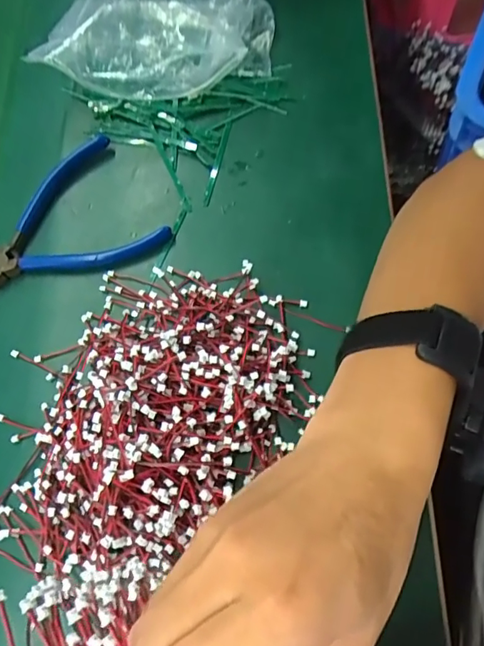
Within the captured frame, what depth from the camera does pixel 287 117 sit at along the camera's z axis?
0.395 m

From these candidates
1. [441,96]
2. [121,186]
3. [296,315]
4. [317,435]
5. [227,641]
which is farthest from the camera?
[441,96]

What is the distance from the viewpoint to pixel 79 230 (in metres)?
0.367

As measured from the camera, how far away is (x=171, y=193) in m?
0.374

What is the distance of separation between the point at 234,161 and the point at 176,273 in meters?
0.102

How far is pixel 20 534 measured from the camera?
0.958ft

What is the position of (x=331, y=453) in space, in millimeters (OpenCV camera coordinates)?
(36, 53, 201)

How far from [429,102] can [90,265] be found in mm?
646

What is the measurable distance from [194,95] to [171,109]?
21 millimetres

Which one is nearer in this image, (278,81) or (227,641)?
(227,641)

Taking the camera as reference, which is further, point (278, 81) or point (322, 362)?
point (278, 81)

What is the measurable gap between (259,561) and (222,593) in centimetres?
1.7

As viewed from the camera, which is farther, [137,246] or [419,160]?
[419,160]

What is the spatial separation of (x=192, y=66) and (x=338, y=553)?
37.3cm

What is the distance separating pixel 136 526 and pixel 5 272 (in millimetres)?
201

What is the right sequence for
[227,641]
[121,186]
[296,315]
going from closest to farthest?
[227,641] → [296,315] → [121,186]

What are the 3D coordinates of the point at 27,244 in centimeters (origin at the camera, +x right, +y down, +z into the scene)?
(-15.5, -5.7, 35.7)

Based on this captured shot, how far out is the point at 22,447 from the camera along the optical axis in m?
0.311

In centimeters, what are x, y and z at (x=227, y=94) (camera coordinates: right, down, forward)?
(-1.1, -18.1, 39.7)

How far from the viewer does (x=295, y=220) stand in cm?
36.5

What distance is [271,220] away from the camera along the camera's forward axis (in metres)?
0.363

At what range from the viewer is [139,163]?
390 millimetres

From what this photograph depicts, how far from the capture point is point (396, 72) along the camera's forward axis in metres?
0.760
